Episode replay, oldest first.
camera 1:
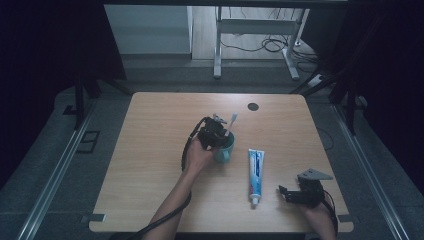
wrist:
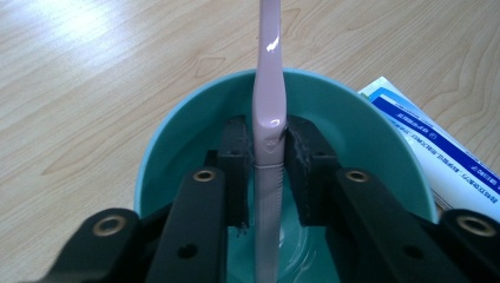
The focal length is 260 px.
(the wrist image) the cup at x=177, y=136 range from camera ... 8.0 cm
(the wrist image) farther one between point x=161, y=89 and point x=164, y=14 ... point x=164, y=14
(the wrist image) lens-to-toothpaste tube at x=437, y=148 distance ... 17.2 cm
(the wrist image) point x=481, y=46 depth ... 25.5 cm
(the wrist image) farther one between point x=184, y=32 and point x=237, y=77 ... point x=184, y=32
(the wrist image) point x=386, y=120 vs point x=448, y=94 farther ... point x=448, y=94
